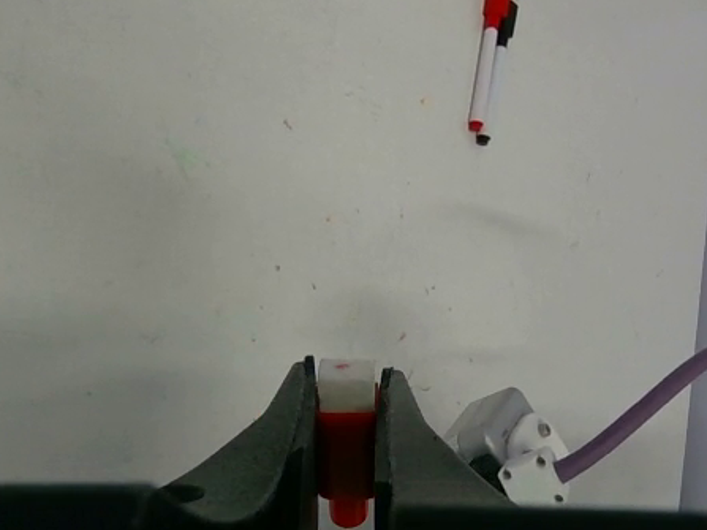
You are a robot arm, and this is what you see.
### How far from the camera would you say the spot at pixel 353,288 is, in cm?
Looks like 36.7 cm.

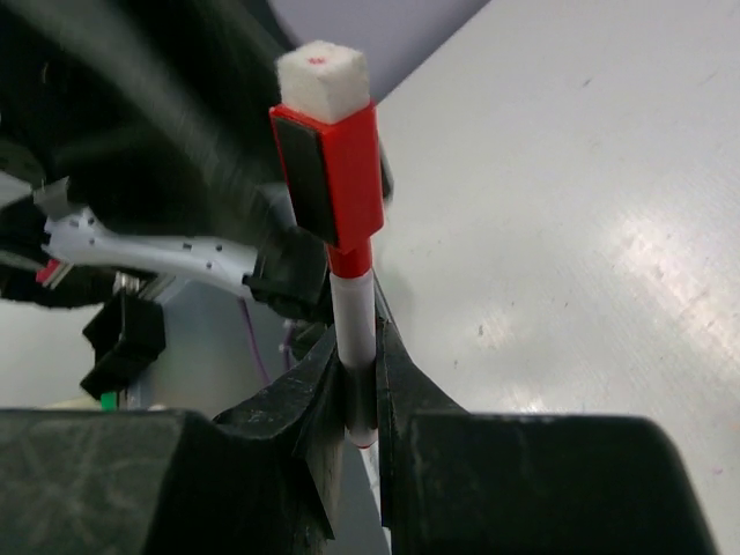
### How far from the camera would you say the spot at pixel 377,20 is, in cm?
Looks like 60.4 cm.

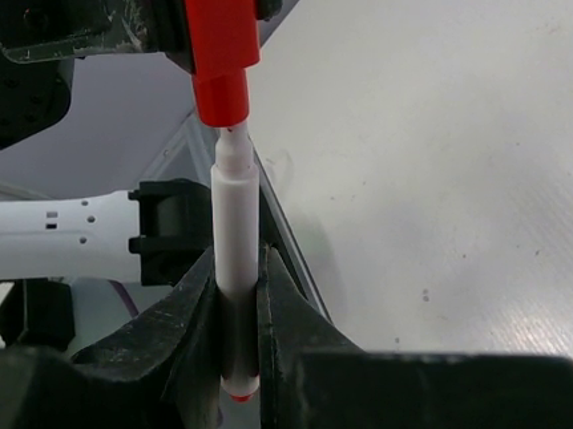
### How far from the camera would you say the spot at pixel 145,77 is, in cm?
Looks like 65.5 cm.

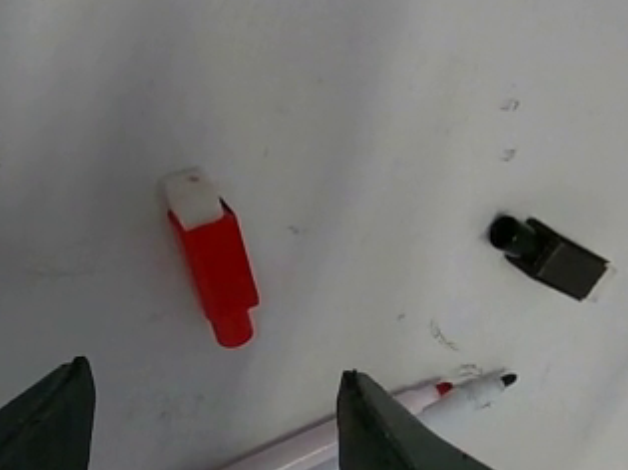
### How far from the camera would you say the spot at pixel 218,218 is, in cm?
Looks like 15.8 cm.

